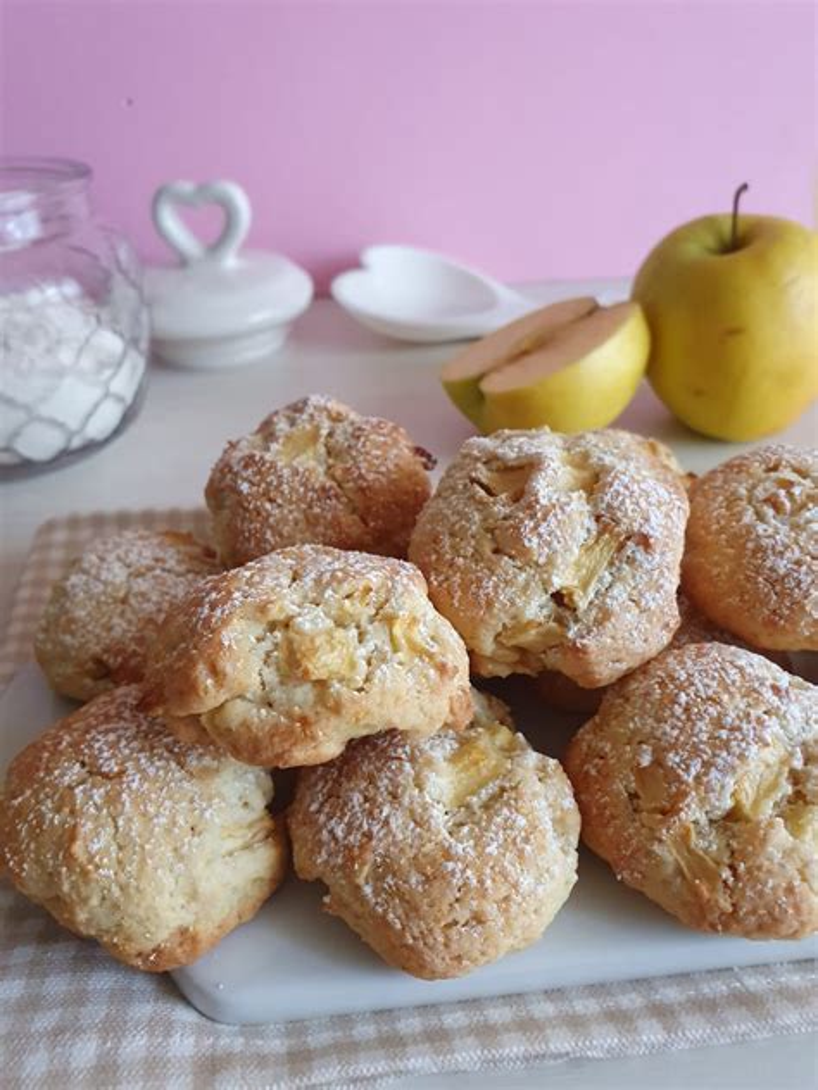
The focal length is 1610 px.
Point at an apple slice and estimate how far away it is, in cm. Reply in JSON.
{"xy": [553, 368], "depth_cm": 56.4}
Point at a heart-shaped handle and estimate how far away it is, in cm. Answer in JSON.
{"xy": [197, 200], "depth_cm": 65.2}
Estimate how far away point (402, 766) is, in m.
0.40
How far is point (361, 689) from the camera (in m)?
0.38
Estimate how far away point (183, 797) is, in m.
0.40
